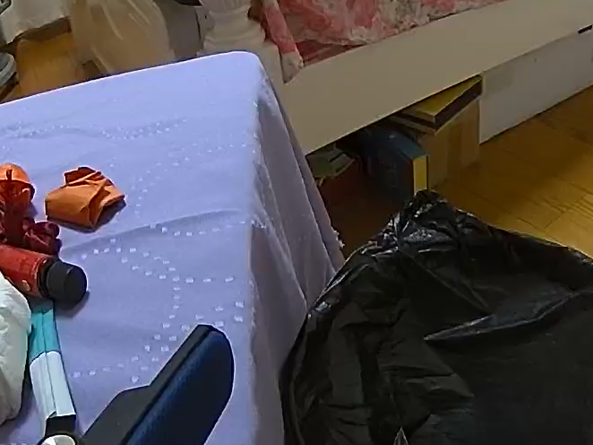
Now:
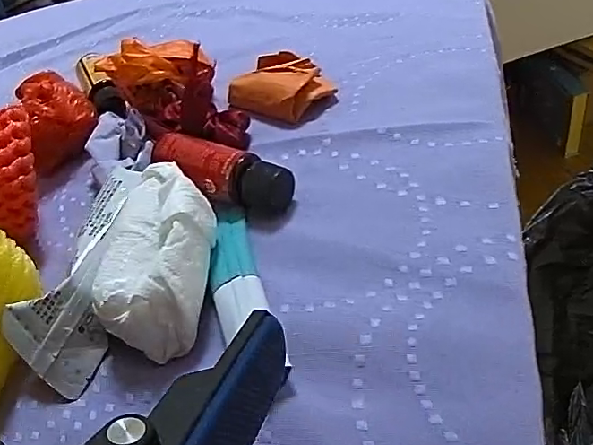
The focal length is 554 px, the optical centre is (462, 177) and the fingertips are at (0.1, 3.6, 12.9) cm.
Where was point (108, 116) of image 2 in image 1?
out of view
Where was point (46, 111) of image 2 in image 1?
out of view
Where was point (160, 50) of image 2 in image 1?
out of view
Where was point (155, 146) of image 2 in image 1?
out of view
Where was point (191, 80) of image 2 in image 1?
[14, 198]
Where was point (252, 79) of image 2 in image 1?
[59, 193]
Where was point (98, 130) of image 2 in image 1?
out of view
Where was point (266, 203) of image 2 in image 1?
[66, 295]
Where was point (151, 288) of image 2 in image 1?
out of view
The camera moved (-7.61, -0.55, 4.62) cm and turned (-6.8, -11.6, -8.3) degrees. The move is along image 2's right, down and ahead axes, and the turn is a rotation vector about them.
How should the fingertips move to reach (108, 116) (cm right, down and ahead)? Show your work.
Same point in image 1: out of view, so can't triangulate
Estimated depth: about 24.6 cm
Right of the camera: about -18.5 cm
Down from the camera: about -3.2 cm
From the fingertips = (right, down, depth) - fingertips = (-18.5, -3.2, 24.6) - (0.1, 3.6, 12.9) = (-18.6, -6.8, 11.7) cm
Between the fingers? no
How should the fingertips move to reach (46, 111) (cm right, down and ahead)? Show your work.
Same point in image 1: out of view, so can't triangulate
Estimated depth: about 22.7 cm
Right of the camera: about -21.7 cm
Down from the camera: about -3.4 cm
From the fingertips = (right, down, depth) - fingertips = (-21.7, -3.4, 22.7) - (0.1, 3.6, 12.9) = (-21.8, -7.0, 9.8) cm
Between the fingers? no
